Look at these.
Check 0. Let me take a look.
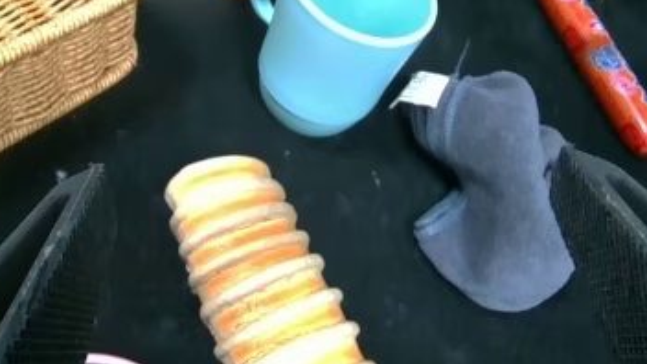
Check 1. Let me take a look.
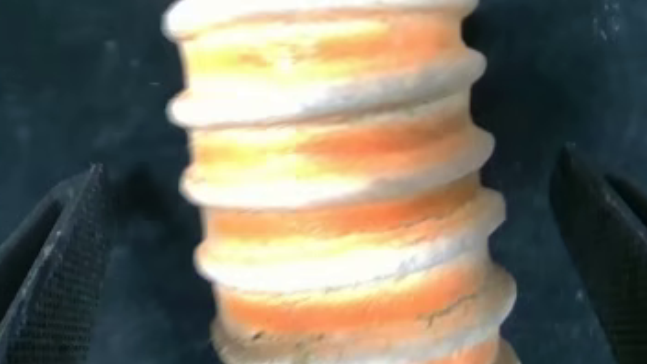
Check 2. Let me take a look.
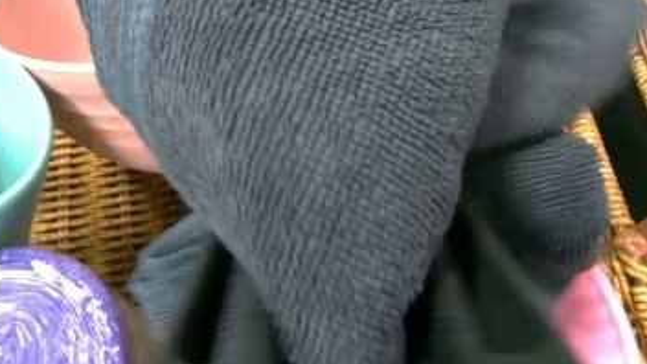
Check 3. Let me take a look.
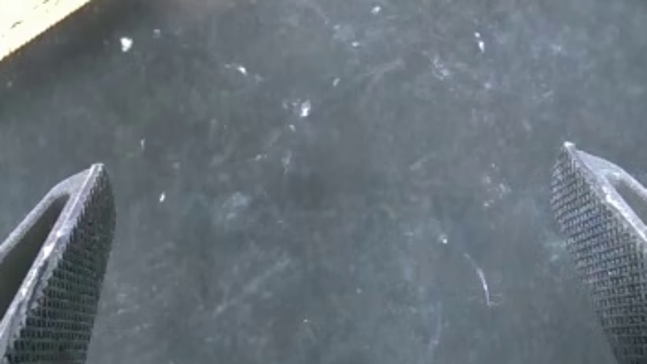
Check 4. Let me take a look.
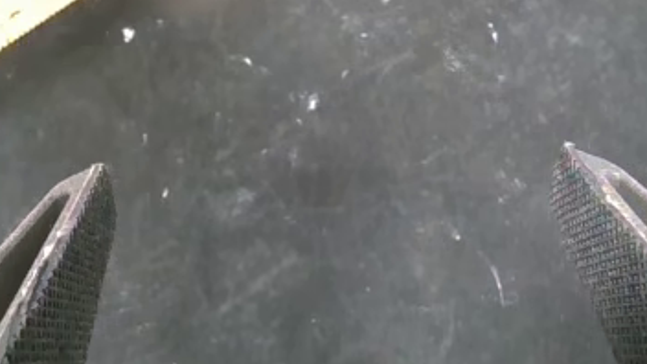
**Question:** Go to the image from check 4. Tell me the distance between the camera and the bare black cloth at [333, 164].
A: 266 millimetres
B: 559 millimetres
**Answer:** A: 266 millimetres

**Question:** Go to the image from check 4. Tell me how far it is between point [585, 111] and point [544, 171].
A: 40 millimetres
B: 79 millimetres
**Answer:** A: 40 millimetres

